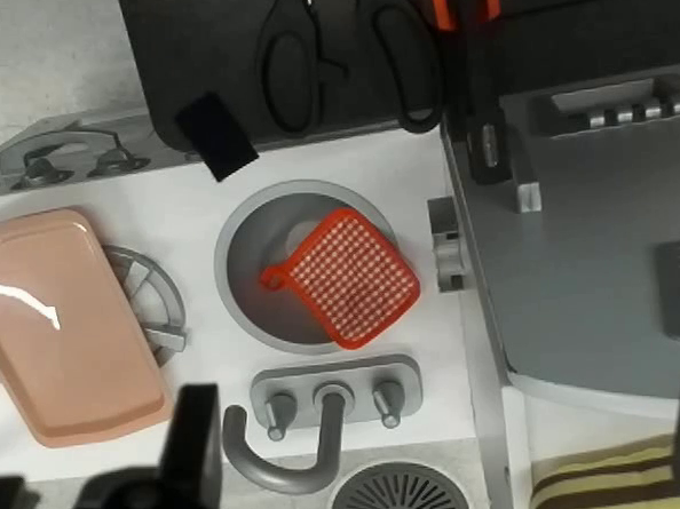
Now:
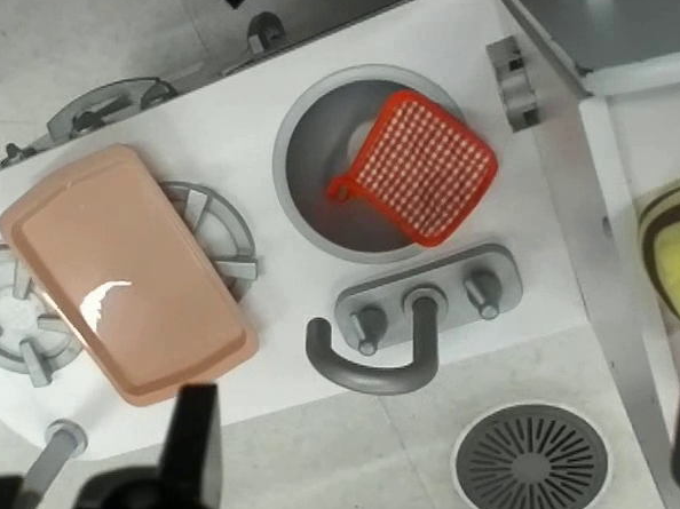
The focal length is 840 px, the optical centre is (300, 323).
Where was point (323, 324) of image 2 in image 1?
[239, 412]
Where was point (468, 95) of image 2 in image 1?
[404, 226]
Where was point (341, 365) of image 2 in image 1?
[252, 460]
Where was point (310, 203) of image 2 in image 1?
[243, 287]
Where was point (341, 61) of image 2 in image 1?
[294, 173]
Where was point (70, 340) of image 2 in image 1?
out of view
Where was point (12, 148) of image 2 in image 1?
out of view
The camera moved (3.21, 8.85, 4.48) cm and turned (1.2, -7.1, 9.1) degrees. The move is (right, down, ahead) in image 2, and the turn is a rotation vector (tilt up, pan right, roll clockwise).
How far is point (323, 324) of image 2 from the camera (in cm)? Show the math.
In image 1: (239, 412)
Lens distortion: small
Without the rotation = (239, 412) rotated by (-1.2, 7.1, -9.1) degrees = (359, 430)
Shift in y = 430 − 324 = 106 px
Pixels from centre = 430 − 323 = 107 px
Depth = (focal length × move down − pixels from centre × move ahead) / shift = (840 × 8.85 − 107 × 4.48) / 106 = (7434 − 479.36) / 106 = 6954.64 / 106 = 65.6 cm
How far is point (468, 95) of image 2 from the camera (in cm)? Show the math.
In image 1: (404, 226)
Lens distortion: small
Without the rotation = (404, 226) rotated by (-1.2, 7.1, -9.1) degrees = (495, 218)
Shift in y = 218 − 95 = 123 px
Pixels from centre = 218 − 323 = -105 px
Depth = (focal length × move down − pixels from centre × move ahead) / shift = (840 × 8.85 − (-105) × 4.48) / 123 = (7434 − (-470.4)) / 123 = 7904.4 / 123 = 64.3 cm
